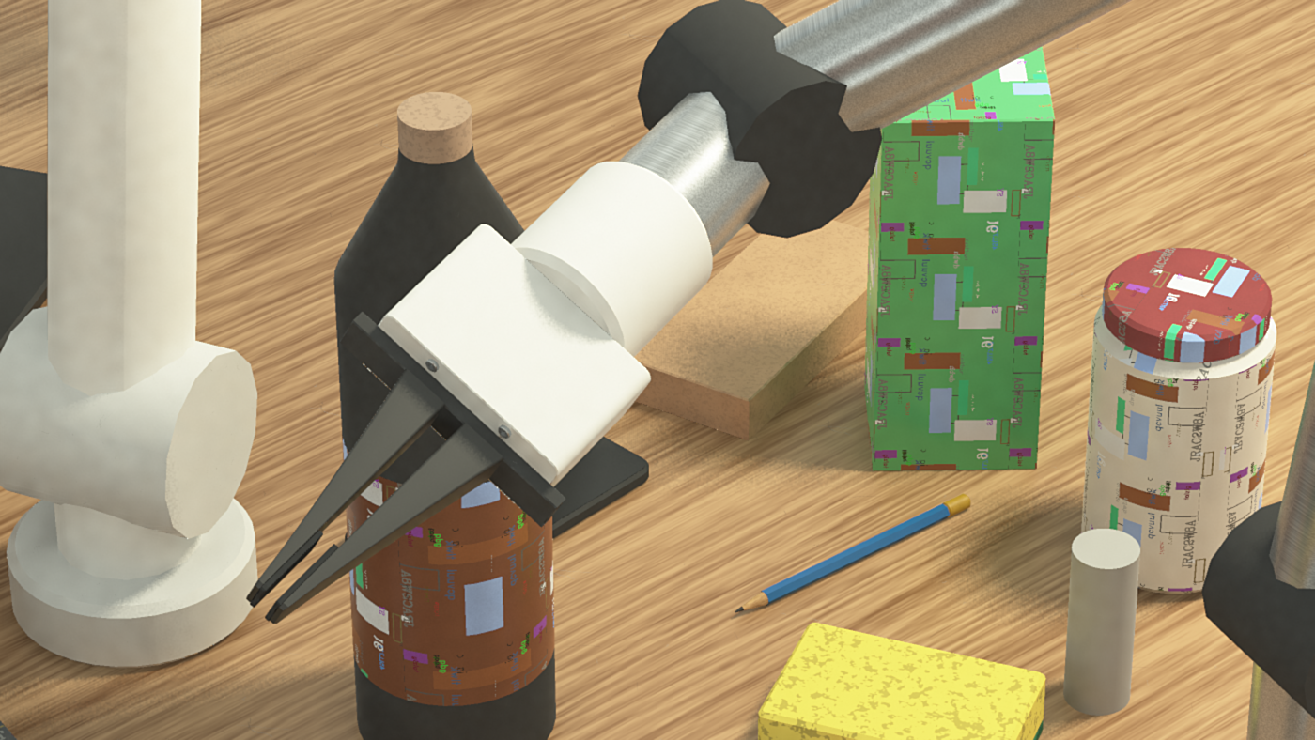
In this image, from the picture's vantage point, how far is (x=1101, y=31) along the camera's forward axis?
250.6 cm

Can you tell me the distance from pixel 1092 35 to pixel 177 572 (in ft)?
2.311

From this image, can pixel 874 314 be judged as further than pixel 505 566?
Yes

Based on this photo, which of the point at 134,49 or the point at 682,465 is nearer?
the point at 134,49

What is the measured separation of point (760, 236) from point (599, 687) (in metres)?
0.345

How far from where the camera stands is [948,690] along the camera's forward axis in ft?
6.472

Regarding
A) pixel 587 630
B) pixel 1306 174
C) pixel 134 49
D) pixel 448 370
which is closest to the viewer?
pixel 448 370

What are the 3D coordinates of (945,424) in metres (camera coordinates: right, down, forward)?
(0.136, 0.026, 2.147)

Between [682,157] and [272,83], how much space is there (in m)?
0.857

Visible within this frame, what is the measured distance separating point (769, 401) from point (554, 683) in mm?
250

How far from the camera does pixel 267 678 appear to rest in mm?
2033

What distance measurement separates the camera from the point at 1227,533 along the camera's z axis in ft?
6.767

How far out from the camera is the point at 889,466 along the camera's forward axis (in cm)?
216.0

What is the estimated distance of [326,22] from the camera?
8.261ft

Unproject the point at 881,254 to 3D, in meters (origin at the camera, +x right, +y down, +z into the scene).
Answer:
(0.103, -0.053, 2.092)

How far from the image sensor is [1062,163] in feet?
7.845

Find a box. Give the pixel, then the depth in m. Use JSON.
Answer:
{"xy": [961, 276], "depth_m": 2.100}

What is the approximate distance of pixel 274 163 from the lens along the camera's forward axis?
2395 mm
